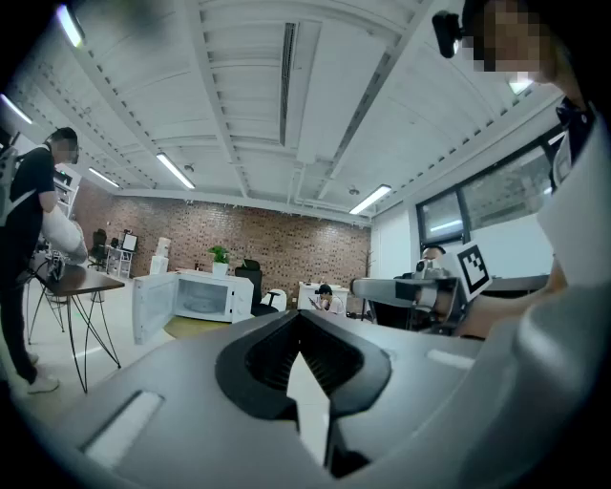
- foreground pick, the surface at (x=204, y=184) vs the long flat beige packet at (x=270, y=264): Not in view
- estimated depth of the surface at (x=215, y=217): 338 centimeters
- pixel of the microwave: (x=205, y=297)
